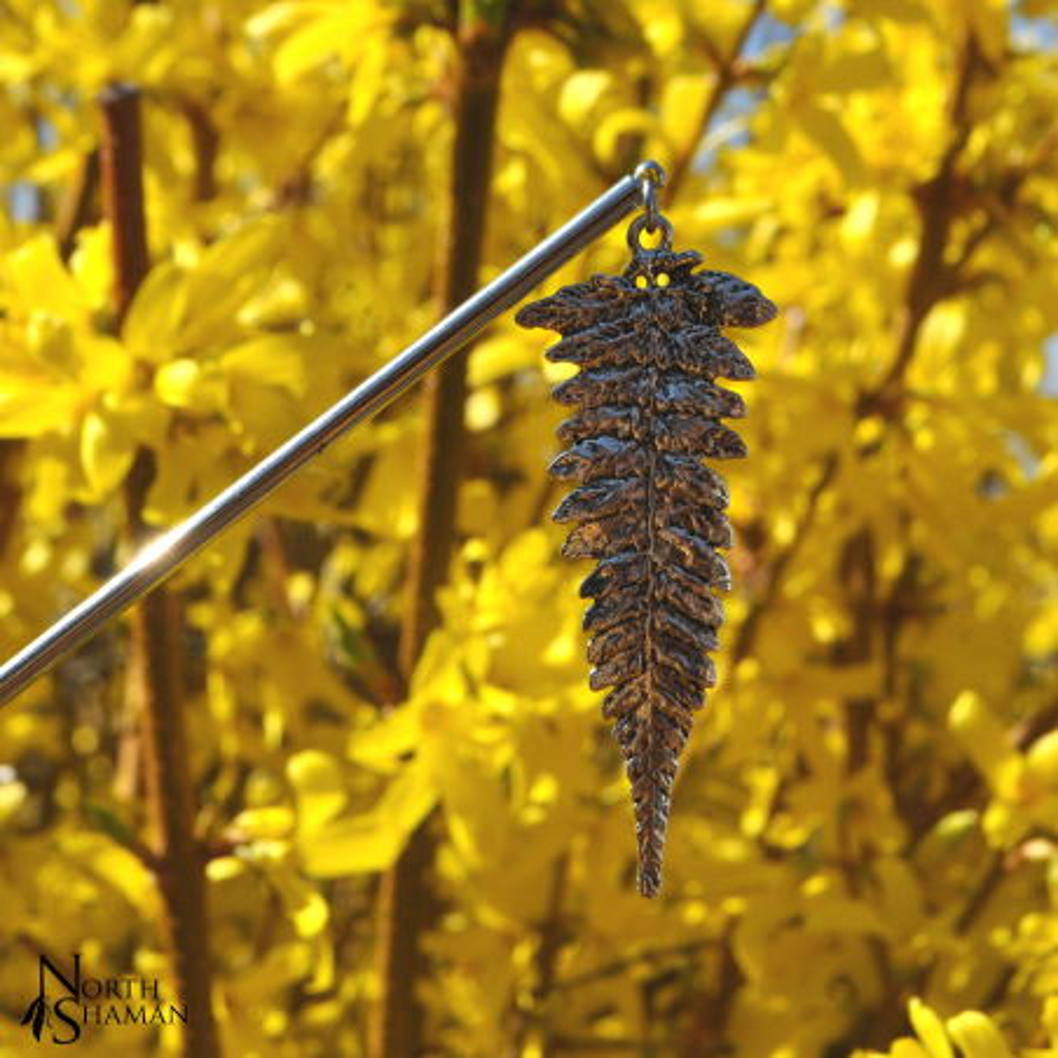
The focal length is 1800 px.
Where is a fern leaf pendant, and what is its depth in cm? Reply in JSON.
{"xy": [649, 495], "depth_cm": 14.5}
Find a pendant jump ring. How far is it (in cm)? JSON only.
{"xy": [649, 190], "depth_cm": 14.9}
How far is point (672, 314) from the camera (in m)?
0.147
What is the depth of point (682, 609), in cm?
14.5
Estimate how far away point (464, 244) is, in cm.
18.3
